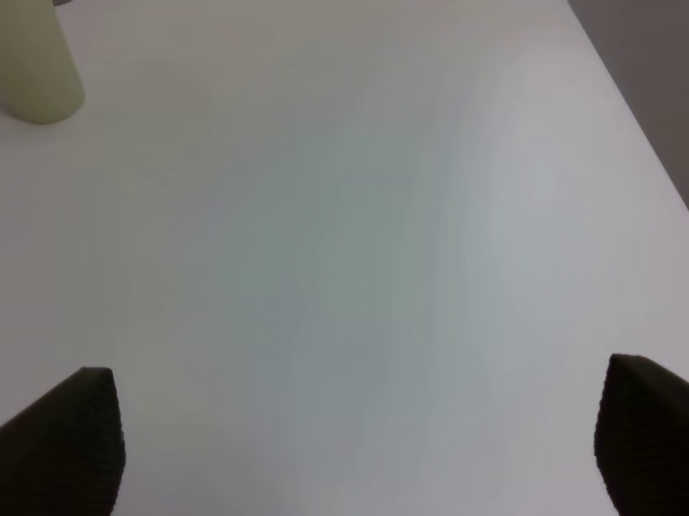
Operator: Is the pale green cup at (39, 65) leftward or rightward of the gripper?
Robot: left
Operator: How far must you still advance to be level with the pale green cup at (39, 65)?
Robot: about 39.3 centimetres
